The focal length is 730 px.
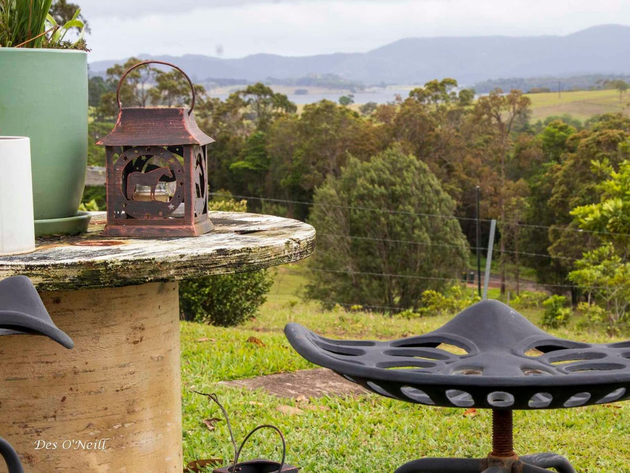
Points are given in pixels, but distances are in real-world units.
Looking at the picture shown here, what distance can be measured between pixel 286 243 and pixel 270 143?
96.2 feet

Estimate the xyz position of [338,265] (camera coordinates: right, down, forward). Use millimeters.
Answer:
(740, 886, 22594)

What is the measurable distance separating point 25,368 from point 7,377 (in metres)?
0.06

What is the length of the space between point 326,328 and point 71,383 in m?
4.91

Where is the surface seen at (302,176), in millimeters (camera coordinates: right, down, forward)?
(-524, -2449, 29719)

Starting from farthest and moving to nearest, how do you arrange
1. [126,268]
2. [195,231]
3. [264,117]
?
1. [264,117]
2. [195,231]
3. [126,268]

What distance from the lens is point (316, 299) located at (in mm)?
22641

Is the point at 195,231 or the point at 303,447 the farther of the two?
the point at 303,447

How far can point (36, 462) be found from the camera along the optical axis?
1919 mm

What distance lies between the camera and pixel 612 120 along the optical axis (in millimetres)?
25016

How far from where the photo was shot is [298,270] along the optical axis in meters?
27.3

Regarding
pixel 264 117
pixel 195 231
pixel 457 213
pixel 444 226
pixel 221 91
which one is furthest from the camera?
pixel 221 91

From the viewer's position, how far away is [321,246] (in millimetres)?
23078

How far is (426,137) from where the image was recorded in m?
29.2

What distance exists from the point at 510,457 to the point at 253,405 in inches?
78.0

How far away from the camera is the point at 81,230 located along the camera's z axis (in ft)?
7.18

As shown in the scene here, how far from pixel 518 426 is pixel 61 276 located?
2.41 meters

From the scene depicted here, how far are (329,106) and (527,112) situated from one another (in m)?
9.14

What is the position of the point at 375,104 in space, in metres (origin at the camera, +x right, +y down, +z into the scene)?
(3.16, -6.94, 38.34)

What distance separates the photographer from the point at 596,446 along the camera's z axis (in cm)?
304

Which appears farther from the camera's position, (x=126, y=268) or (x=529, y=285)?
(x=529, y=285)

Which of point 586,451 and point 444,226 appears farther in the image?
point 444,226

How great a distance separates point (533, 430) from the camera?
3.26 metres
